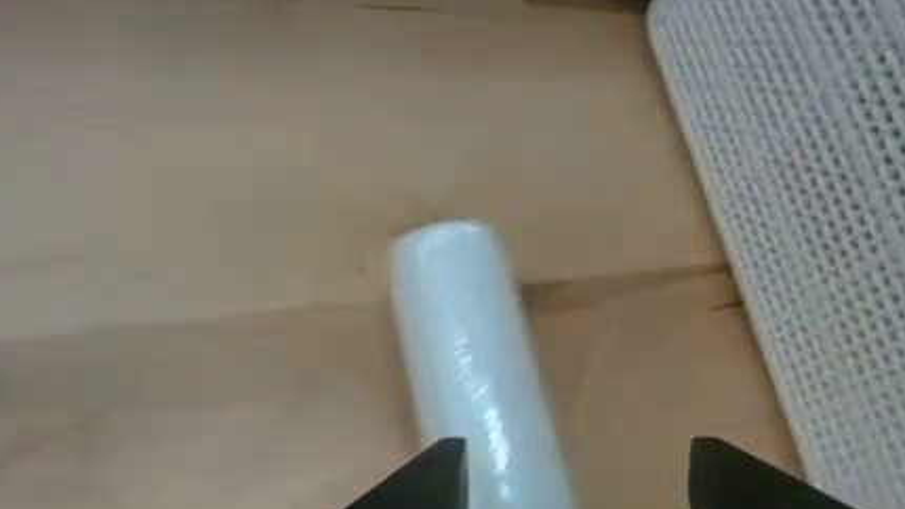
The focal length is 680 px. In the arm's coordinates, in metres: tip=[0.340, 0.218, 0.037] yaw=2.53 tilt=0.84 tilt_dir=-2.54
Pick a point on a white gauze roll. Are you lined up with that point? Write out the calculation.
White gauze roll: pixel (476, 385)
Where the gripper would land, going straight down: (527, 501)
Gap right in the picture ≈ -0.011 m
Gap up in the picture ≈ 0.021 m
Picture right, in the arm's axes = (cos(yaw), sin(yaw)) = (cos(2.53), sin(2.53)) = (-0.819, 0.574)
Picture up, in the arm's axes = (-sin(yaw), cos(yaw)) = (-0.574, -0.819)
Move = gap right × picture right + gap up × picture up = -0.011 × (-0.819, 0.574) + 0.021 × (-0.574, -0.819) = (-0.003, -0.024) m
Goal = tip + move = (0.340, 0.218) + (-0.003, -0.024) = (0.337, 0.194) m
Length of the move = √((-0.003)² + (-0.024)²) = 0.024 m
Lined up (within 0.02 m)? 0.024 ≥ 0.02, so no
